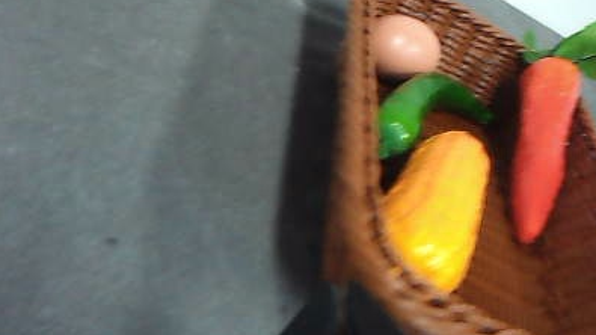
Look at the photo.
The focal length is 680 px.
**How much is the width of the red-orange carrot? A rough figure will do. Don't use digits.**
Three centimetres

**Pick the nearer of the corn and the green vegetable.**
The corn

